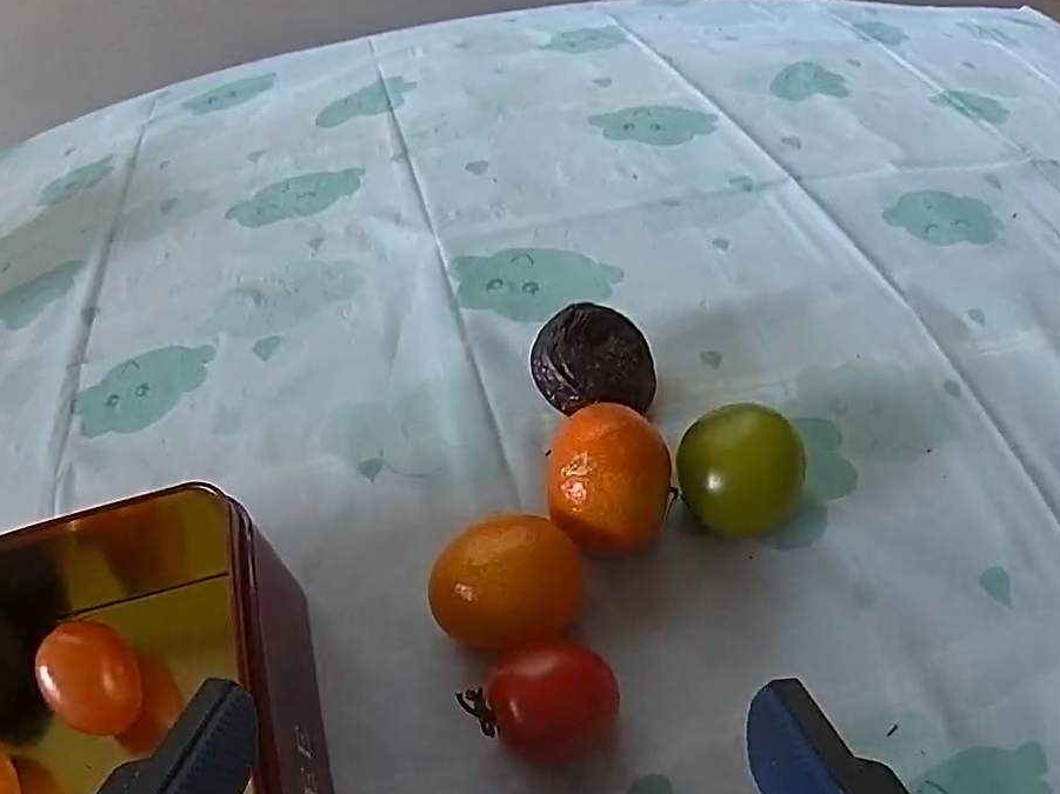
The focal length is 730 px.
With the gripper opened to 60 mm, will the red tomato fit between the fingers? yes
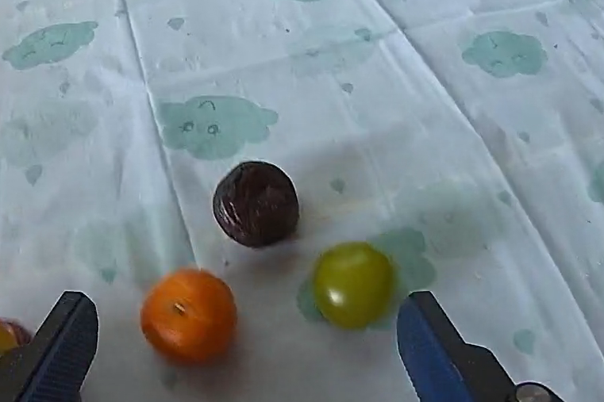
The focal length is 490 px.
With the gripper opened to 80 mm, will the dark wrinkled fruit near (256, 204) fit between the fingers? yes
